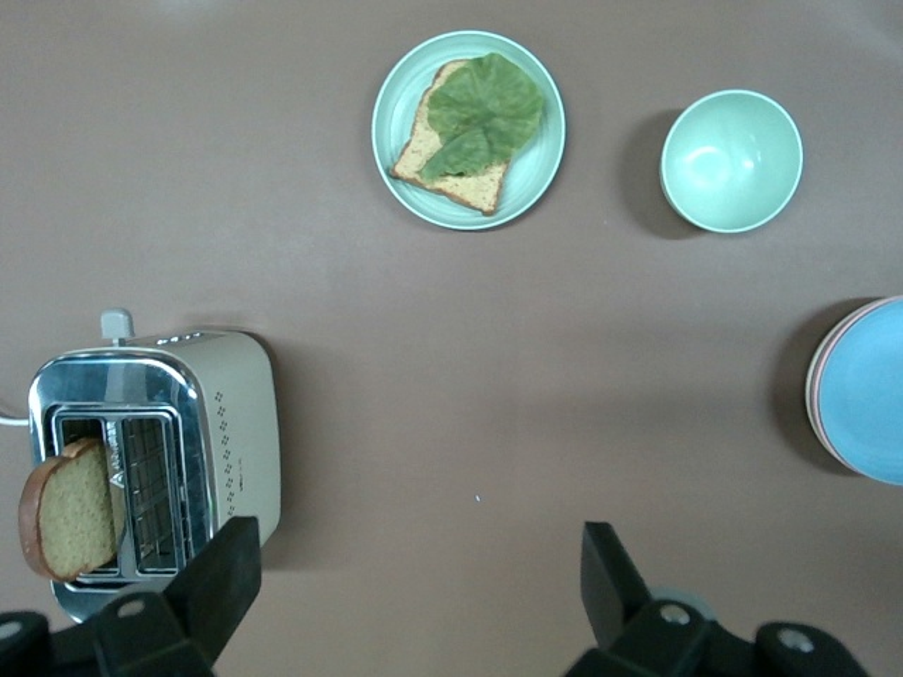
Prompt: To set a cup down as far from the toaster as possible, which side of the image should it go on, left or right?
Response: Right

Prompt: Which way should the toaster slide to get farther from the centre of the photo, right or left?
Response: Left

